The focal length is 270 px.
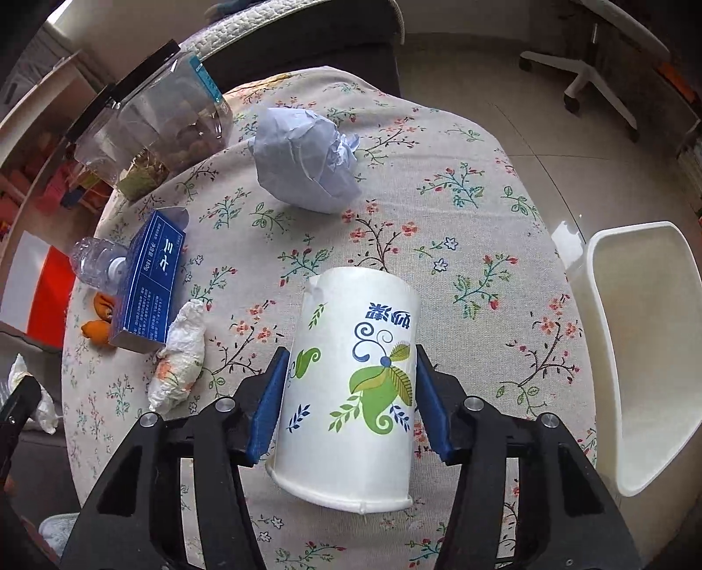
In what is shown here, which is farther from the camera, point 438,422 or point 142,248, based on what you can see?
point 142,248

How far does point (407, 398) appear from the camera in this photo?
8.8 centimetres

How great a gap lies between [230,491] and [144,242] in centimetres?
18.9

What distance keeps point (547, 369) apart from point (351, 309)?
12.7 cm

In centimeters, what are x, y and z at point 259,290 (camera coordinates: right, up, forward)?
(-6.5, -0.3, 18.3)

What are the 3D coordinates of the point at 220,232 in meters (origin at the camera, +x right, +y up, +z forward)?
(-0.115, 0.048, 0.213)

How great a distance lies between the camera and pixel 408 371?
3.67 inches

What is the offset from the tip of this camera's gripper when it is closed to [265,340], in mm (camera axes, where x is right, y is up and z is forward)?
(-57, 2, 38)

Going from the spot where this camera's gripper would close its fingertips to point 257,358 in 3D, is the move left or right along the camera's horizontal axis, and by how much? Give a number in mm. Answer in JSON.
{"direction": "left", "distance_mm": 62}

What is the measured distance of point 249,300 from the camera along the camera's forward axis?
18.2 cm

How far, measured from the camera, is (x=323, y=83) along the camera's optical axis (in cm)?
27.3

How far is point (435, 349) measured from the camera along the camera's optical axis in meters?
0.146

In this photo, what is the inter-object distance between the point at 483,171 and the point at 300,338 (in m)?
0.186

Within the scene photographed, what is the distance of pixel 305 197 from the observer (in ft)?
0.577

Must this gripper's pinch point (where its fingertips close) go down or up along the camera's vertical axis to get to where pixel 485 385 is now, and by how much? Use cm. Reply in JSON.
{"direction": "down", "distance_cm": 1.9}

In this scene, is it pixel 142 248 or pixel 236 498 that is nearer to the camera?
pixel 236 498

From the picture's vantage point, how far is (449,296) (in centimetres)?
15.5

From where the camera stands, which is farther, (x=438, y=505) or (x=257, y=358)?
(x=257, y=358)

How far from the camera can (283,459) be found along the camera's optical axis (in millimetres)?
73

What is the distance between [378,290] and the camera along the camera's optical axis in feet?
0.340

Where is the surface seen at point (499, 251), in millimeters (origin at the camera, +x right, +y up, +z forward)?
(98, 23, 158)

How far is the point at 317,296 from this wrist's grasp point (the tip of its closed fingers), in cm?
4.3

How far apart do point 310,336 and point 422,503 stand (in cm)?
11.9

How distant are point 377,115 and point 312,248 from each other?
0.158 meters

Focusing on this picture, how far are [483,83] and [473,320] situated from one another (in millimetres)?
925

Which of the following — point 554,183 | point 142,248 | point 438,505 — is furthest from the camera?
point 554,183

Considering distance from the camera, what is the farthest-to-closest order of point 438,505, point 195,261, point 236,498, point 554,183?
point 554,183 > point 195,261 > point 438,505 > point 236,498
